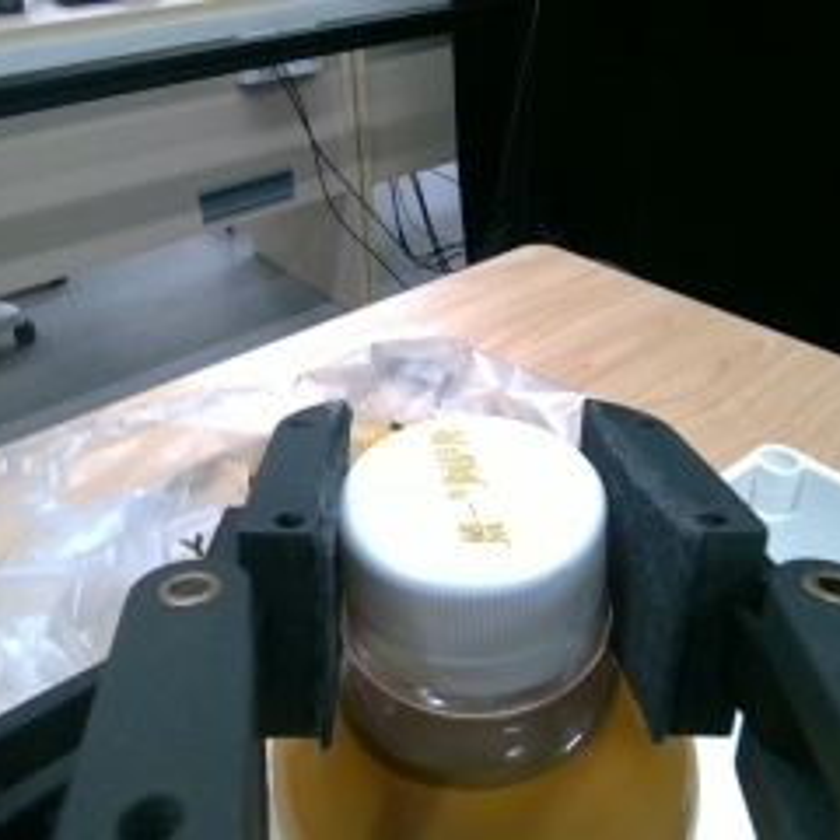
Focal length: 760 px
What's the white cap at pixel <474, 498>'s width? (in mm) 28 millimetres
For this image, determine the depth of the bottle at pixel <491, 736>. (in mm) 82 millimetres
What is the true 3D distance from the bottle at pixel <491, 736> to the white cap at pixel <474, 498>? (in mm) 26 millimetres
